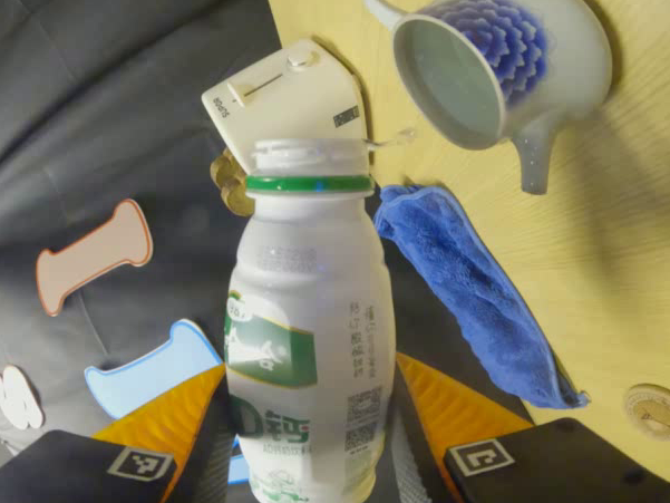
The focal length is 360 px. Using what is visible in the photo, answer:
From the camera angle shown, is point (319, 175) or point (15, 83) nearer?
point (319, 175)

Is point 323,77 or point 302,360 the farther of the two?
point 323,77

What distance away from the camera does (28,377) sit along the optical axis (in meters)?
0.559

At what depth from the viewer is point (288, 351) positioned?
96mm

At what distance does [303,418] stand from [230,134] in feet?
1.152

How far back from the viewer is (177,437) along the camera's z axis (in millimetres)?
86

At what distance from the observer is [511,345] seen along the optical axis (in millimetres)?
367

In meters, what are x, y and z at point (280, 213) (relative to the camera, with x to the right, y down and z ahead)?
(-0.015, -0.012, 0.099)

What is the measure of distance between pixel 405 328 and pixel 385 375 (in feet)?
1.563

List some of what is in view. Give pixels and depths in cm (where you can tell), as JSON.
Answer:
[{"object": "small round tan coaster", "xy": [658, 412]}, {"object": "white toaster", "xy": [285, 92], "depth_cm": 36.5}, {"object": "crumpled blue cloth", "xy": [477, 301], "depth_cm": 38.7}]

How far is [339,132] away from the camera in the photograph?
406mm

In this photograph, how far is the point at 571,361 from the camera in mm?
303

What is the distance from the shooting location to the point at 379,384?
4.43 inches

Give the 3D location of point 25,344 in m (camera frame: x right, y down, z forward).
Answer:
(-0.703, 0.282, 0.568)

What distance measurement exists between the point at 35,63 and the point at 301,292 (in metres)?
0.649

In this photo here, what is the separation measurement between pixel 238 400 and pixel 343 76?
1.265ft

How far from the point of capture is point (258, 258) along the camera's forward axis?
10.0 cm

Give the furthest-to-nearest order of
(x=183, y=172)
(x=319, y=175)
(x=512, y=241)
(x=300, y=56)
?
(x=183, y=172), (x=300, y=56), (x=512, y=241), (x=319, y=175)
